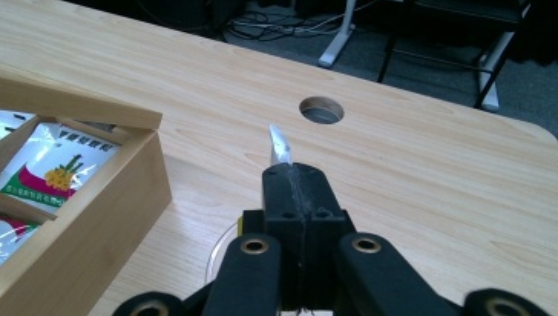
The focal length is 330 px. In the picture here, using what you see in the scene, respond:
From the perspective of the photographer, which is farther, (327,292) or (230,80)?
(230,80)

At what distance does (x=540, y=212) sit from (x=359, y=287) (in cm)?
32.3

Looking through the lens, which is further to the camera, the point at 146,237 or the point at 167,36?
the point at 167,36

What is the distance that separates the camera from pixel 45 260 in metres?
0.15

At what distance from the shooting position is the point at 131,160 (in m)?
0.20

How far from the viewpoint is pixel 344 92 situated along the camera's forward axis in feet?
1.32

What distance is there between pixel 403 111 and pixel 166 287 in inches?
12.16

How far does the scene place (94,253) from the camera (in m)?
0.19

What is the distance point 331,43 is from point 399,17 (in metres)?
0.46

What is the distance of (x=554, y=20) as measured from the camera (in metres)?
1.84

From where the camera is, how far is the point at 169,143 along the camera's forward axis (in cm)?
31.4

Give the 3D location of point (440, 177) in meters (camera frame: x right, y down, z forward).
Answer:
(0.152, 0.018, 0.320)

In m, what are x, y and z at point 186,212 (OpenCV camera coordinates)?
(-0.074, 0.044, 0.262)

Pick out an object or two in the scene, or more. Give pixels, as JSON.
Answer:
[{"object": "small tea packet", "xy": [278, 146]}]

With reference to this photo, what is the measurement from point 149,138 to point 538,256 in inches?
12.10

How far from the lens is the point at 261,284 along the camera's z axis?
58 mm

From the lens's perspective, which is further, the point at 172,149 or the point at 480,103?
the point at 480,103

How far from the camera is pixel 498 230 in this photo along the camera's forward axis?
0.28 metres
